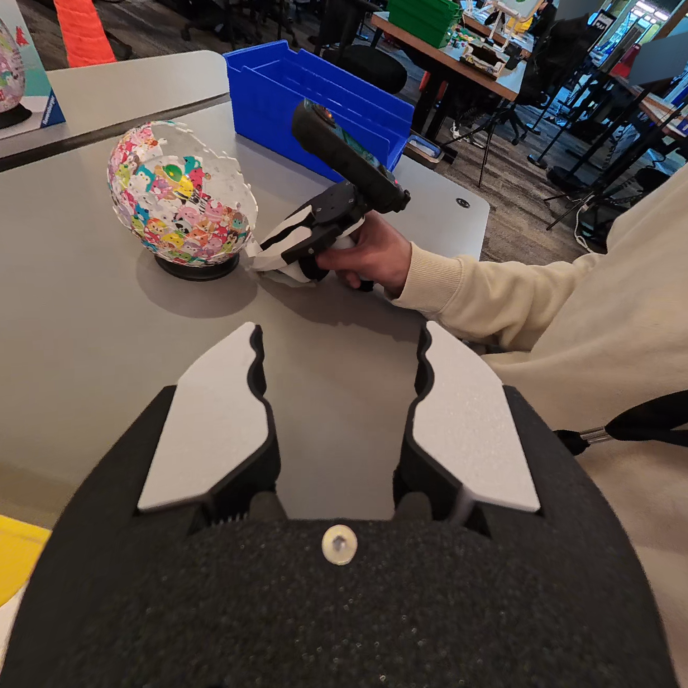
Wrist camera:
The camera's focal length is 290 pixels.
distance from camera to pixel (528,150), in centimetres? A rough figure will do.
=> approx. 346 cm
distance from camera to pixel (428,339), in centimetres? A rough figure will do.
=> approx. 11 cm
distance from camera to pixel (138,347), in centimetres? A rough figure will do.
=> approx. 27 cm
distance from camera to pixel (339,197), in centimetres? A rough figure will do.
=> approx. 30 cm
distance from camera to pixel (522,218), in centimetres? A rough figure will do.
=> approx. 237 cm
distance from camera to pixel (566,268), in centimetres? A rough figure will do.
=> approx. 37 cm
